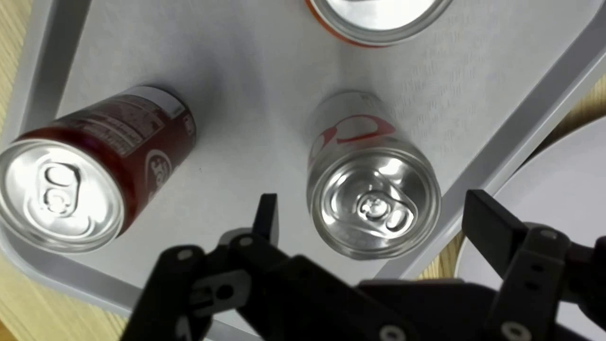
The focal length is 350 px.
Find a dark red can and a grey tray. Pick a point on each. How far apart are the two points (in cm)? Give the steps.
Dark red can: at (109, 151), depth ≈ 14.3 cm
Grey tray: at (236, 165), depth ≈ 25.0 cm
Offset across the image ≈ 3.2 cm
Depth offset = 25.0 - 14.3 = 10.7 cm
Total distance = √(offset across the image² + depth offset²) = √(3.2² + 10.7²) = 11.2 cm
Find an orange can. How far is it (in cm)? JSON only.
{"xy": [378, 14], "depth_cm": 11.6}
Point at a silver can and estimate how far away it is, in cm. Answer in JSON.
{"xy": [374, 203], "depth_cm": 14.2}
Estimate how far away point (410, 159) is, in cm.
13.7
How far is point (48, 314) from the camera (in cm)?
31.3
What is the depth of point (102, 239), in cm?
15.1
